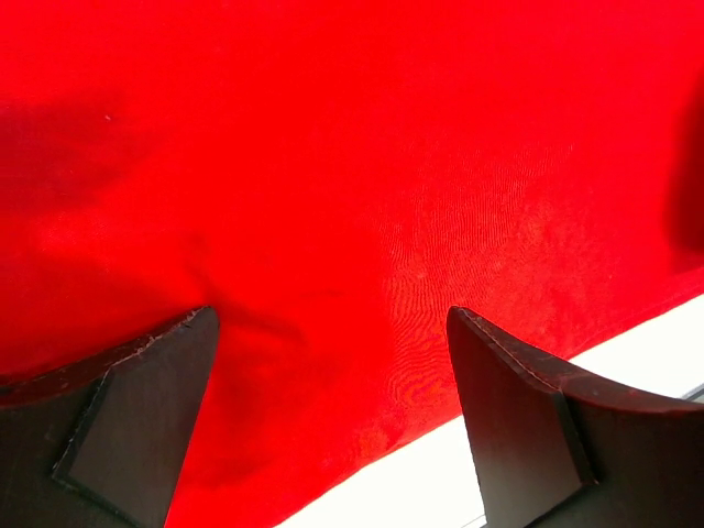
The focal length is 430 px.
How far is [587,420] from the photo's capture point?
6.2 cm

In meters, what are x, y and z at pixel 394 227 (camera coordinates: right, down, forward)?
(0.020, -0.016, 0.168)

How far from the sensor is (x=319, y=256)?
15.6cm

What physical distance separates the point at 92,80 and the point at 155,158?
0.078 ft

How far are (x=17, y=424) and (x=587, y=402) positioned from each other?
8.5 centimetres

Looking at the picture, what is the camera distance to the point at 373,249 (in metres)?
0.167

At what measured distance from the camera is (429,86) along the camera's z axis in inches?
6.13

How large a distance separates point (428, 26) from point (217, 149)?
85mm

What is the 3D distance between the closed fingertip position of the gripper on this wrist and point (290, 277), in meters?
0.019

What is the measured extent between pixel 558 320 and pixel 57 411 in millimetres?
251

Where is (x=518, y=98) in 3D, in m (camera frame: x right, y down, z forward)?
(0.073, -0.071, 0.179)

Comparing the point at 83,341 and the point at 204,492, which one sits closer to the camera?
the point at 83,341

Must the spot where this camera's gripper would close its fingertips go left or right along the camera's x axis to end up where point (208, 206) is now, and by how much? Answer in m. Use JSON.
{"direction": "left", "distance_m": 0.036}

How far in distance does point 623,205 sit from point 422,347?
0.487ft

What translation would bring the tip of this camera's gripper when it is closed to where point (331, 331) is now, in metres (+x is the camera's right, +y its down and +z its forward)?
(0.001, 0.008, 0.021)

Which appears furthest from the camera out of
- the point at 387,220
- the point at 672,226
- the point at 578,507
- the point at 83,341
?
the point at 672,226

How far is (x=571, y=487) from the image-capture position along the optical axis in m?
0.067

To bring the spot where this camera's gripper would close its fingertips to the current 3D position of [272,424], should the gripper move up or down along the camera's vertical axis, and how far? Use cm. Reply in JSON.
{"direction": "down", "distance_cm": 4.5}

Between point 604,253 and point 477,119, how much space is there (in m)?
0.137

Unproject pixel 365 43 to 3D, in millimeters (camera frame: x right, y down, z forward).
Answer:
(7, -73, 139)

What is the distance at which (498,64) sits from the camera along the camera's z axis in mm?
168

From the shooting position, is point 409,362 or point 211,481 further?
point 409,362

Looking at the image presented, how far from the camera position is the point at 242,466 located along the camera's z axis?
17.0cm

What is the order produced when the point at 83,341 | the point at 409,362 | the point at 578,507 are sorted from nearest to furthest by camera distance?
the point at 578,507, the point at 83,341, the point at 409,362

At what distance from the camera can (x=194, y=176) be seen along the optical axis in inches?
5.01

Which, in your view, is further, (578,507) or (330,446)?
(330,446)

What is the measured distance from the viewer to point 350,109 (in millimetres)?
143
